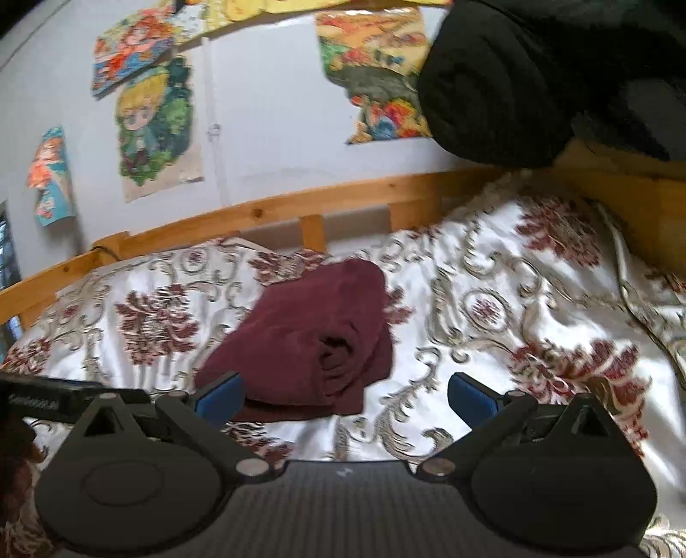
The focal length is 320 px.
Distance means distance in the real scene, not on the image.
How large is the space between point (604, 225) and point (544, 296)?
0.705ft

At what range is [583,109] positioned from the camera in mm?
308

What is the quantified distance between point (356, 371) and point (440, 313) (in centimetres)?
16.3

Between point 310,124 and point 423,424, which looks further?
point 310,124

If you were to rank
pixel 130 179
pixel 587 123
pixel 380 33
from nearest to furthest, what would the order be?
pixel 587 123, pixel 380 33, pixel 130 179

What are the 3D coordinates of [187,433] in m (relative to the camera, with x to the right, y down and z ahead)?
(-0.037, 0.032, 0.062)

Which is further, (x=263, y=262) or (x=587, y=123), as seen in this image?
(x=263, y=262)

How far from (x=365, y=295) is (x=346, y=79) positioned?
53.6 cm

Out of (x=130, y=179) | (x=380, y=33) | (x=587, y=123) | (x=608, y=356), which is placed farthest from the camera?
(x=130, y=179)

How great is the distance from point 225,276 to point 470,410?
571mm

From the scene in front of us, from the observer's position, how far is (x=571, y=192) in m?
0.44

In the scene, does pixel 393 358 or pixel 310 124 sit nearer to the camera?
pixel 393 358

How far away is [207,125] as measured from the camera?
627 millimetres

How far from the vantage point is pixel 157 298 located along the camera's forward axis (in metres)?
0.50

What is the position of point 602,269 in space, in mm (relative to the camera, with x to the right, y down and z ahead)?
(352, -38, 331)

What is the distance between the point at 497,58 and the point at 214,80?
0.63m

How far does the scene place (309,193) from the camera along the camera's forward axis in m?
0.62

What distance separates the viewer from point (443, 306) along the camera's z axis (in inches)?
16.12

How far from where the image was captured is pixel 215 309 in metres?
0.54

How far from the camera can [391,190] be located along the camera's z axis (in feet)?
2.03

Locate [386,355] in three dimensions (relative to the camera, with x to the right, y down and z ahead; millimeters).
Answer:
(43, 64, 341)

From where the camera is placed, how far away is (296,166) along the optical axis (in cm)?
67.0

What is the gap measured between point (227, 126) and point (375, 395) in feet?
2.20
